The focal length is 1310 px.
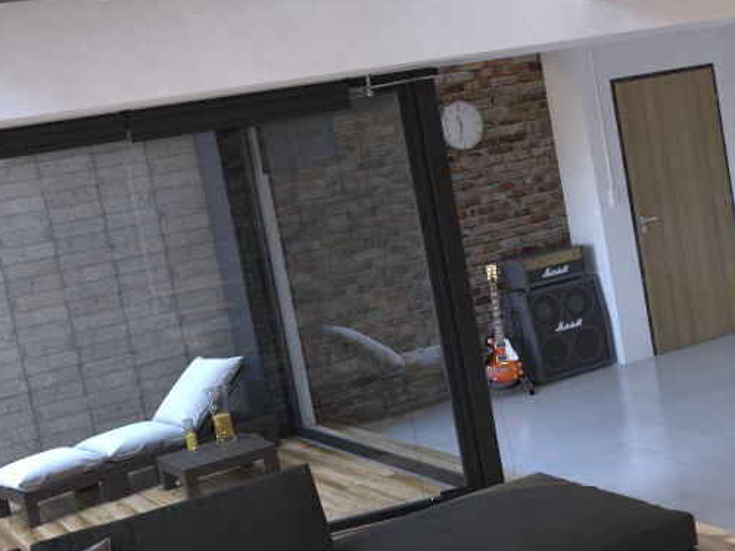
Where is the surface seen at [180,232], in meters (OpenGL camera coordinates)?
(-0.84, 0.20, -6.01)

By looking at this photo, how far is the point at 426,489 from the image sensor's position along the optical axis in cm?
625

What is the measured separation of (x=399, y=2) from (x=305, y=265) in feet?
4.38

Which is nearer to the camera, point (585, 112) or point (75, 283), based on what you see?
point (75, 283)

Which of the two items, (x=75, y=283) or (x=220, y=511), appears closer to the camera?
(x=220, y=511)

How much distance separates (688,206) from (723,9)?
394 centimetres

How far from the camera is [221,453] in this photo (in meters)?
6.10

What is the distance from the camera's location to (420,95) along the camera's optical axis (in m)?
6.07

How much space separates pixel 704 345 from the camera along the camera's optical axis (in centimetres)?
988

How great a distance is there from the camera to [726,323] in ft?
33.2

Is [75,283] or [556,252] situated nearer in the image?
[75,283]

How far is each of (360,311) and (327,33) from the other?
1.42 metres

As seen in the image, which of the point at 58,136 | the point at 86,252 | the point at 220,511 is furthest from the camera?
the point at 86,252

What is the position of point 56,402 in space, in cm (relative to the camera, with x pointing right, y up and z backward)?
(-138, -57, -599)

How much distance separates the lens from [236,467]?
612cm

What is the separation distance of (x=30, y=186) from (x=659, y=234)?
5409mm

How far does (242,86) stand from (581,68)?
16.0ft

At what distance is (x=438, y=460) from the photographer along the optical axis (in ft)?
20.5

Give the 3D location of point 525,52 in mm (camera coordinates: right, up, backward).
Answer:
(756, 1070, -6227)

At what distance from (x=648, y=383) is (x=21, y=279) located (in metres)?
4.64

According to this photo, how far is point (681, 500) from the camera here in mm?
6217

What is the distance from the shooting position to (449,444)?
6.25 meters

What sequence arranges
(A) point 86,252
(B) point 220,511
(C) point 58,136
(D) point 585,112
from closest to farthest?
(B) point 220,511
(C) point 58,136
(A) point 86,252
(D) point 585,112
